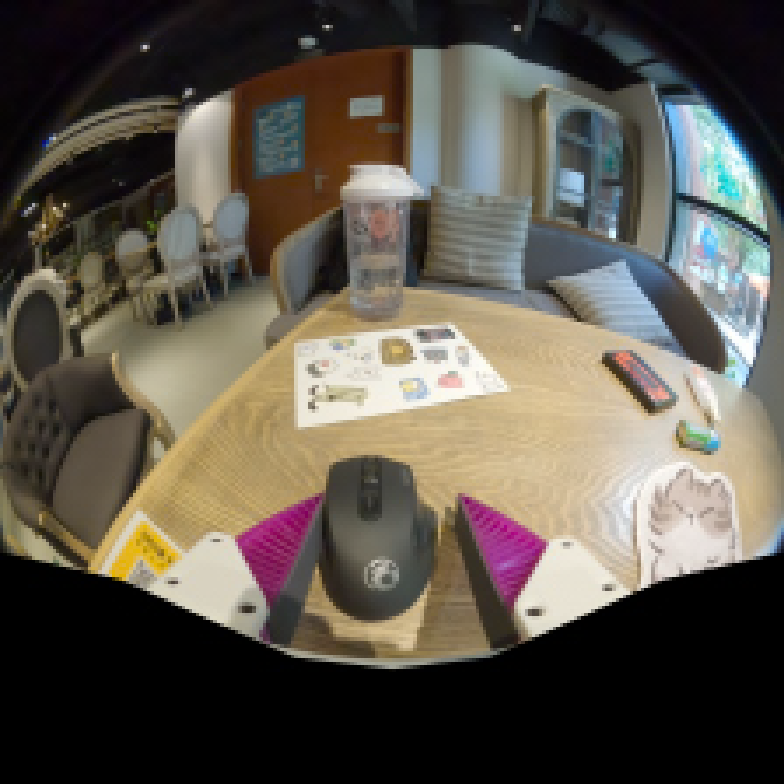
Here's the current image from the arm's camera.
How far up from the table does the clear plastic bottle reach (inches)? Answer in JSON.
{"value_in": 8.3}

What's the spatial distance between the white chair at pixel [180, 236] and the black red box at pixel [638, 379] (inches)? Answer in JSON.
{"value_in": 109.4}

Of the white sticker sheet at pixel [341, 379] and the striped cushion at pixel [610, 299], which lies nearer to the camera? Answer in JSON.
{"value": "white sticker sheet"}

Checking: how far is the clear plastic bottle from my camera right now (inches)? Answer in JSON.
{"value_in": 12.4}

